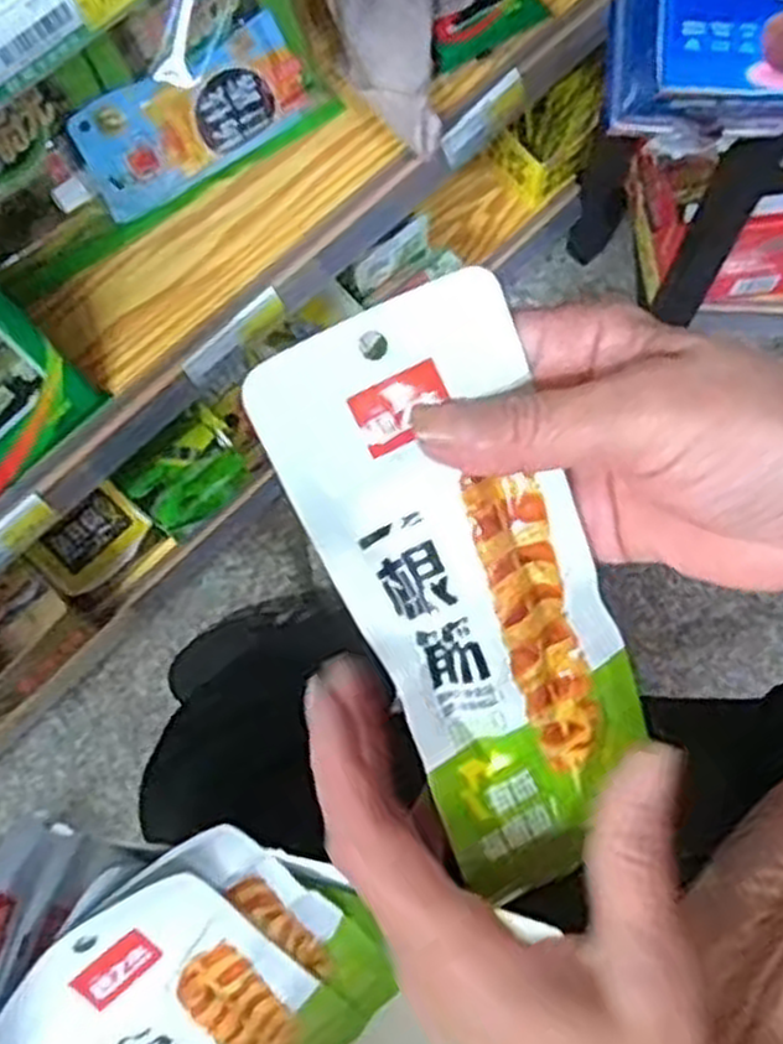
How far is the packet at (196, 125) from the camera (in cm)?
61.6
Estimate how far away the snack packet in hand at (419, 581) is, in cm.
26.9
